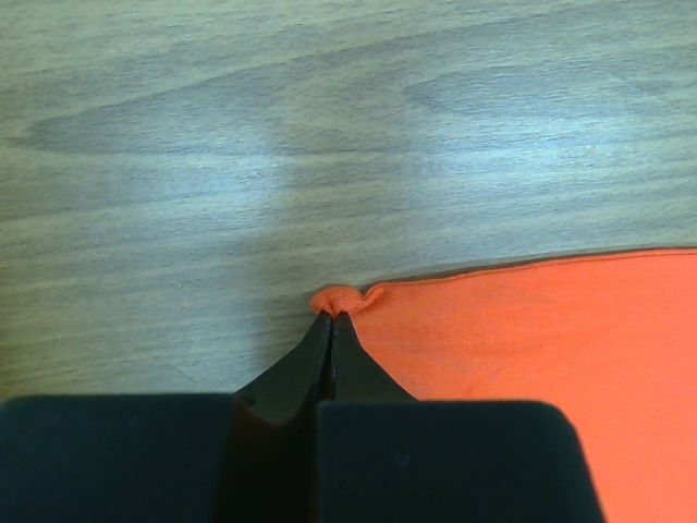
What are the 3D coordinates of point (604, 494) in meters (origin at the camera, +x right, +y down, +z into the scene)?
(0.112, 0.100, 0.186)

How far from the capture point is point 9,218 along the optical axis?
0.14 metres

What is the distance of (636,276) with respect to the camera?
157mm

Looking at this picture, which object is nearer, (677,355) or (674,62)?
(674,62)

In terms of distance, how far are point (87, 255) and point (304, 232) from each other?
2.85 inches

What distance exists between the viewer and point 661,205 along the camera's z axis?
15.3 centimetres

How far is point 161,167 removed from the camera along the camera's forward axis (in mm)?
135

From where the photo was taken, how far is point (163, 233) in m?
0.14

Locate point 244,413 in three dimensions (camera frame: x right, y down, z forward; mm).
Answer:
(-10, 13, 39)

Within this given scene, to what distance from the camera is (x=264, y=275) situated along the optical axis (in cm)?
14.7

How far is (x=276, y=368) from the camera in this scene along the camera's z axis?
9.3 cm

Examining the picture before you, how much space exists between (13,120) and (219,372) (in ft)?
0.34

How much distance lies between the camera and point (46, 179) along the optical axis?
0.13 meters

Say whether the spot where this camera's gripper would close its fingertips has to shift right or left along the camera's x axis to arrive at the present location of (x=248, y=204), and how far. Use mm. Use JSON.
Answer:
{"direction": "left", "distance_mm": 27}

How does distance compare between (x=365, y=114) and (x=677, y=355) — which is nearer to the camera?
(x=365, y=114)

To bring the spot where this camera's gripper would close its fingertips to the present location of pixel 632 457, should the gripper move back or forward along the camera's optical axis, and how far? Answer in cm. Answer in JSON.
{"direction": "forward", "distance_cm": 3.1}

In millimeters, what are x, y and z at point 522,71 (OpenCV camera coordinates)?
(55, -63, 136)

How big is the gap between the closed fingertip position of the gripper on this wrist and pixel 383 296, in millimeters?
20

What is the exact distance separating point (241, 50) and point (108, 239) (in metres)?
0.07

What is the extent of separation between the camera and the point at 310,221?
0.472ft

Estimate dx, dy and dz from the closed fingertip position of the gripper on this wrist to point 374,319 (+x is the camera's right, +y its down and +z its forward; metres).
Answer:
(0.014, 0.000, 0.004)

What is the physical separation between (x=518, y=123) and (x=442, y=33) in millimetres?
38

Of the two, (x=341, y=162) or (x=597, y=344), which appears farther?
(x=597, y=344)

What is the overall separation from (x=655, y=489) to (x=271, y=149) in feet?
0.71

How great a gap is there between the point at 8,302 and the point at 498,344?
0.17m
